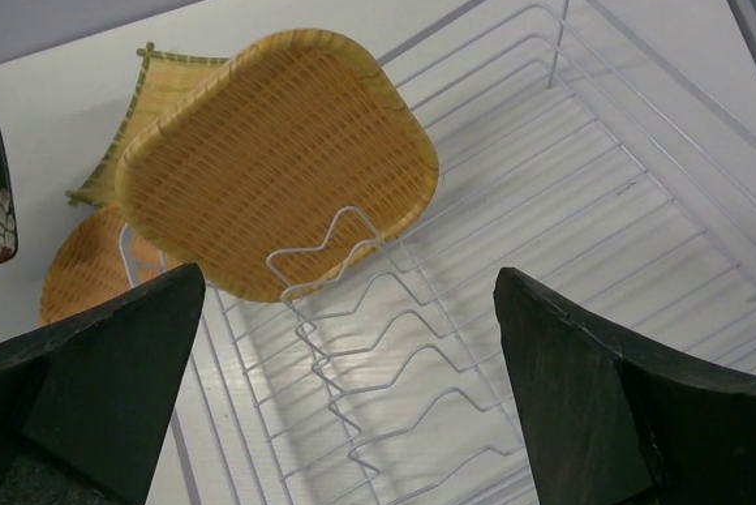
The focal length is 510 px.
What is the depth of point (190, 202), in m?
0.34
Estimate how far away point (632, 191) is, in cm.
40.5
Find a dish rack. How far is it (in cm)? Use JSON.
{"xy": [349, 405], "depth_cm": 41.1}
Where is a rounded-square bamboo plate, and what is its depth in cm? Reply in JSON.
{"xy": [297, 132], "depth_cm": 33.7}
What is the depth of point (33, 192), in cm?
62.7
